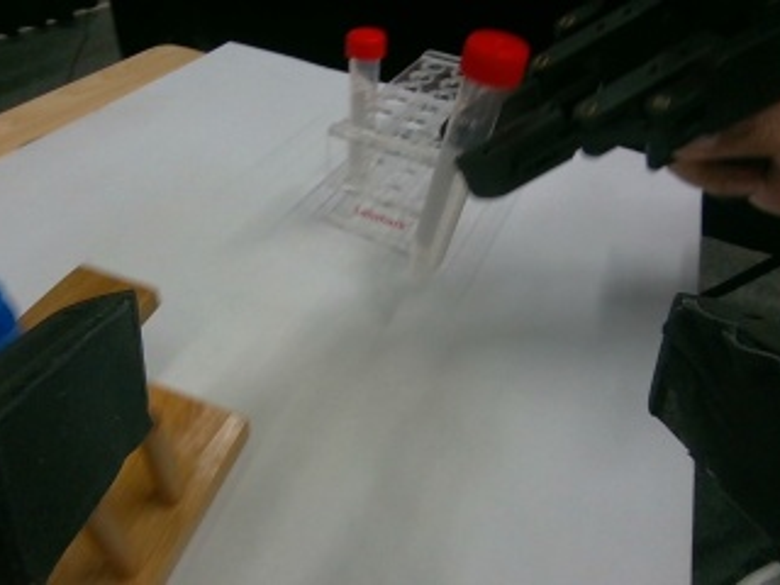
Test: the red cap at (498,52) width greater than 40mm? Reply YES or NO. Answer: NO.
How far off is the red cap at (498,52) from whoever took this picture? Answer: 16.8cm.
